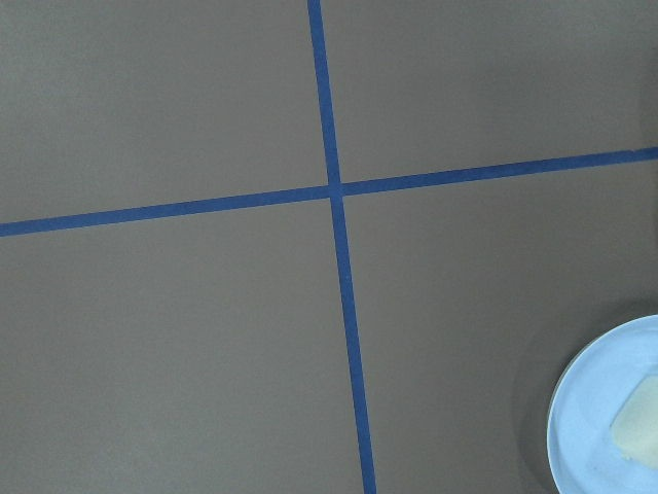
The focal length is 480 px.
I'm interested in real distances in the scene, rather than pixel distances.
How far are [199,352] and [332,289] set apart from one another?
0.115 m

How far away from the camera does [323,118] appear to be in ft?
1.217

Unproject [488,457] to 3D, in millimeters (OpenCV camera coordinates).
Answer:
(126, 163, 376)

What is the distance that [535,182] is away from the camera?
371mm

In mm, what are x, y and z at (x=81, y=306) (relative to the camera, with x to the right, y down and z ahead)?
(-195, 44, 376)

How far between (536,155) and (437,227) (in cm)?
9.4

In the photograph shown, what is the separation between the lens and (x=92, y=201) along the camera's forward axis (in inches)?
14.72

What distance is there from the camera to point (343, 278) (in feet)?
1.226

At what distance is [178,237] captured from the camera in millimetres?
374

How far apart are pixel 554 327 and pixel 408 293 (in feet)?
0.384

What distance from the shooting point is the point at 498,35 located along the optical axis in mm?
368

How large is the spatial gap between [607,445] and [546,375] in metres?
0.072

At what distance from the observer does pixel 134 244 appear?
14.74 inches

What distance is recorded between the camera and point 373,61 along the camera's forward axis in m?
0.370

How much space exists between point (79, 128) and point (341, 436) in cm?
31.7

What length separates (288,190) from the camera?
373 mm

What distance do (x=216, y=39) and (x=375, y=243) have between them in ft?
0.657

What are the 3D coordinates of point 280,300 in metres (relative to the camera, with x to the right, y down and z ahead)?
(-0.039, 0.039, 0.375)
